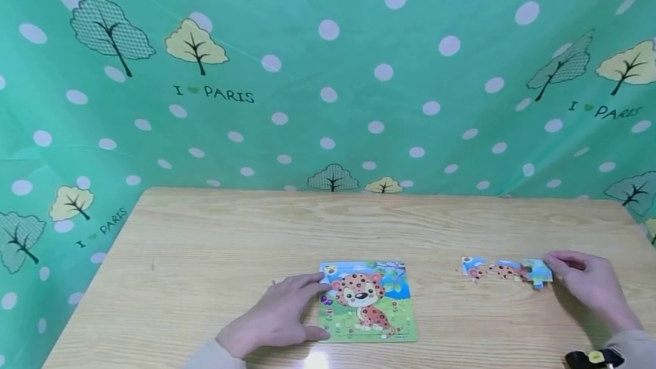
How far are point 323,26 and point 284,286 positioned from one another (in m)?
0.401

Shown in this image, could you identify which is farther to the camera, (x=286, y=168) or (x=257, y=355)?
(x=286, y=168)

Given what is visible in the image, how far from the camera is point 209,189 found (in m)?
0.742

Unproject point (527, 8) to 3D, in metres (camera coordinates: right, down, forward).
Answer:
(0.235, -0.228, 0.425)

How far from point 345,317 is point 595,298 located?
36.5 centimetres

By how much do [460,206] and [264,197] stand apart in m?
0.405

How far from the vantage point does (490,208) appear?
2.318 feet

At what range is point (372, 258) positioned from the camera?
60.9 centimetres

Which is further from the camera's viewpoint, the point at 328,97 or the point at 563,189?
the point at 563,189

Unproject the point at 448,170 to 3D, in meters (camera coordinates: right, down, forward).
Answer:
(0.229, -0.028, 0.667)

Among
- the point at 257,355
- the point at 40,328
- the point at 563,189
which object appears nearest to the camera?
the point at 257,355

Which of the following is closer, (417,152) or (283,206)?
(417,152)

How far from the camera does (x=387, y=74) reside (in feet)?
1.652

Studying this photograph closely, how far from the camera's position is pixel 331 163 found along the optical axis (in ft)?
2.147

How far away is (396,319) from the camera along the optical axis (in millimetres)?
522

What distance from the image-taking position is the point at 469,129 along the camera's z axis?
0.573 metres

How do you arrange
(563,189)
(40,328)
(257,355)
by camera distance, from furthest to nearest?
(563,189), (40,328), (257,355)

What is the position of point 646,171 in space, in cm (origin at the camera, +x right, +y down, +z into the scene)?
(60.7, -2.7, 65.4)

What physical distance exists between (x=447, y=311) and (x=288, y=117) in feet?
1.396

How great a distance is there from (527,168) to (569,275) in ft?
0.773

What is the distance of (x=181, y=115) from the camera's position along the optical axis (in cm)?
57.4

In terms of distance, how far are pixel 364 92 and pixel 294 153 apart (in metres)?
0.179

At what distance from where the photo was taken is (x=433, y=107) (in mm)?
536
